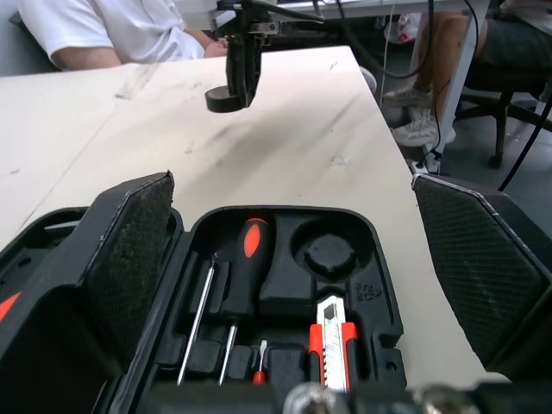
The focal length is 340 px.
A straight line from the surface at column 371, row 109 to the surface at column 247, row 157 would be 191 mm long.
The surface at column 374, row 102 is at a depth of 472 mm.
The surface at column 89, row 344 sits 60 mm from the camera.
